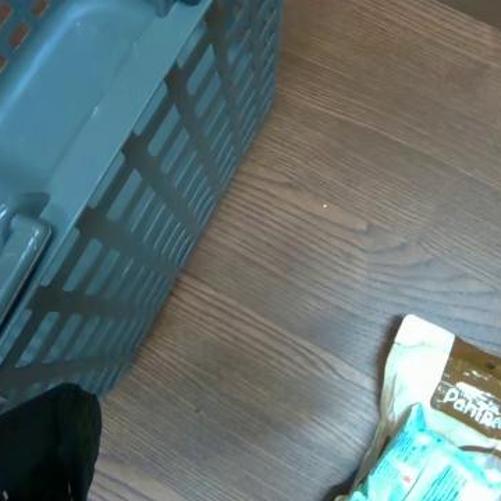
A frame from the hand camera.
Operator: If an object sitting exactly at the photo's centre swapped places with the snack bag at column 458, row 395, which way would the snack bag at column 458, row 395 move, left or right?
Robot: left
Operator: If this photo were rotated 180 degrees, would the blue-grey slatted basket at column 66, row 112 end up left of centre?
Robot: no
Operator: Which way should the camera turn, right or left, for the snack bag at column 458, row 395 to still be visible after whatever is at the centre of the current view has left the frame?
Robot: right
